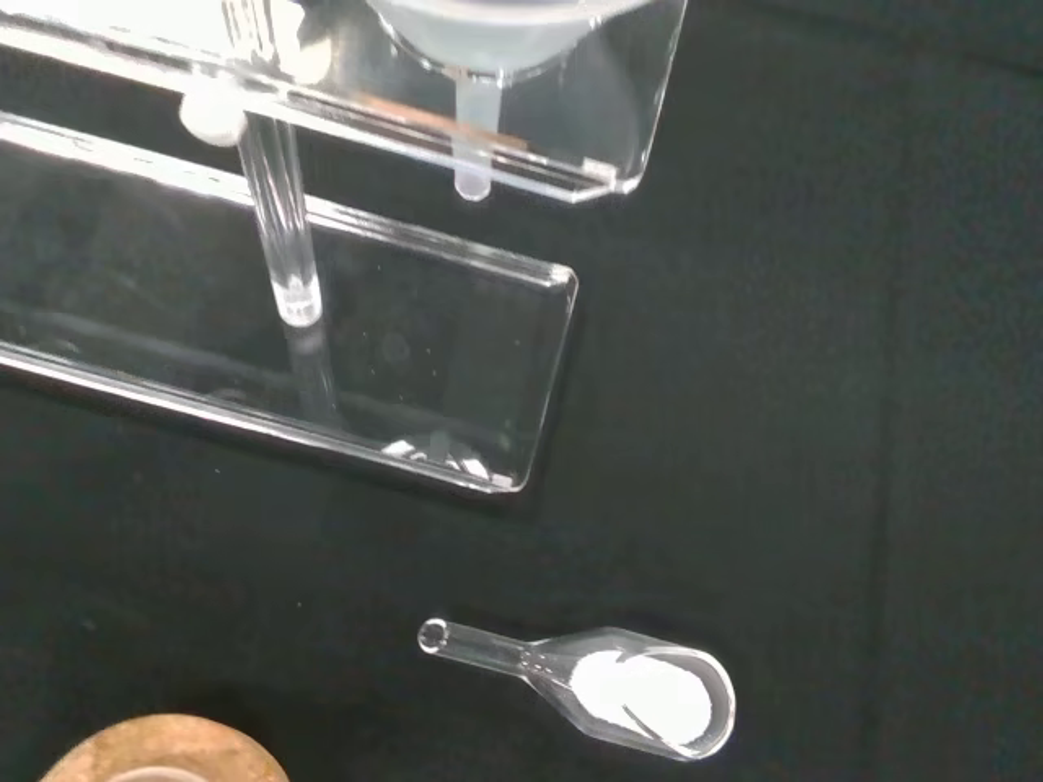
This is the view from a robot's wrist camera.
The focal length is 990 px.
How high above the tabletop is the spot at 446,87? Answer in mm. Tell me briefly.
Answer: It's 183mm up.
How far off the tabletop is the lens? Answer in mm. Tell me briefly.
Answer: It's 348mm up.
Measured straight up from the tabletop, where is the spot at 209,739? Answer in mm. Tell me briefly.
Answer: It's 28mm up.
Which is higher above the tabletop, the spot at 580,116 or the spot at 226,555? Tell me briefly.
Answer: It's the spot at 580,116.
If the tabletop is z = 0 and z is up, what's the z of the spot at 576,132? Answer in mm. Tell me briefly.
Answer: Its height is 183mm.
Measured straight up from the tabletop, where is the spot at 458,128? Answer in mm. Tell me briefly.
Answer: It's 181mm up.
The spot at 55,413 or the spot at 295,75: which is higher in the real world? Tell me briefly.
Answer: The spot at 295,75 is higher.
